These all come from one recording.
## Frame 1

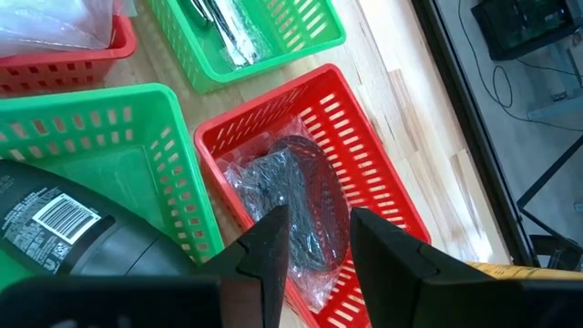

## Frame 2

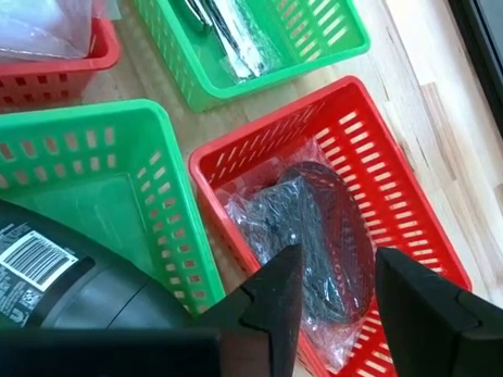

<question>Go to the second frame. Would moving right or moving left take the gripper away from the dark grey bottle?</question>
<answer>Right</answer>
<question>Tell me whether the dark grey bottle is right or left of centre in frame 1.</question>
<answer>Left</answer>
